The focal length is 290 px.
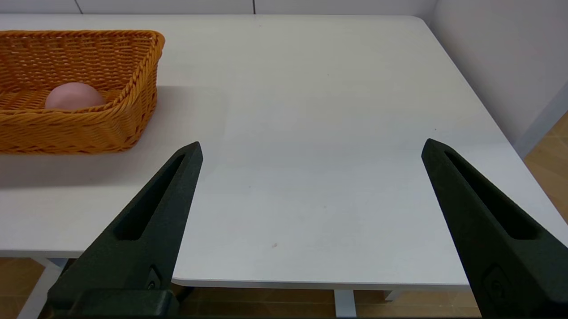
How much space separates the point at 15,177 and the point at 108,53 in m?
0.196

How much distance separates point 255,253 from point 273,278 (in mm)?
28

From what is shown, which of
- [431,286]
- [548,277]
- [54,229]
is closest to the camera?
[548,277]

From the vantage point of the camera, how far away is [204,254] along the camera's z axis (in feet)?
0.848

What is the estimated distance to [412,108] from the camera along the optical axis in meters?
0.407

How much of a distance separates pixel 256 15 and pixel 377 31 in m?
0.269

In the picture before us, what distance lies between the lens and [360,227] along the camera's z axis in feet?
0.905

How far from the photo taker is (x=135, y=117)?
1.133ft

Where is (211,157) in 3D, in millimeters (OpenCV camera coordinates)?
(-86, -2, 344)

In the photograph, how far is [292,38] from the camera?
0.571 meters

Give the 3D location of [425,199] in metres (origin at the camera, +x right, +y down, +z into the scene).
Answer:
(0.147, 0.041, 0.297)

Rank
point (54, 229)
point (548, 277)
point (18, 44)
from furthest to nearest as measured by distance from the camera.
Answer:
1. point (18, 44)
2. point (54, 229)
3. point (548, 277)

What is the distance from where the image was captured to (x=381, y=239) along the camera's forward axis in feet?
0.874

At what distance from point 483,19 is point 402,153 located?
1.007 ft

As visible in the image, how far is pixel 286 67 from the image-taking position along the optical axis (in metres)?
0.492

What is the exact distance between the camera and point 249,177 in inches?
12.64

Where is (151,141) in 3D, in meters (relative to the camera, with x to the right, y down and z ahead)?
(-0.168, -0.023, 0.365)

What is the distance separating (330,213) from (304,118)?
0.503 feet

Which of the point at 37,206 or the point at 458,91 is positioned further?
the point at 458,91

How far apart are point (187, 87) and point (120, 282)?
42.9 centimetres

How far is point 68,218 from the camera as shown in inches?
11.31

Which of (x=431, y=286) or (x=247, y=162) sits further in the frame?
(x=247, y=162)

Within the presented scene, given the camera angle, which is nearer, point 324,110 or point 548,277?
point 548,277
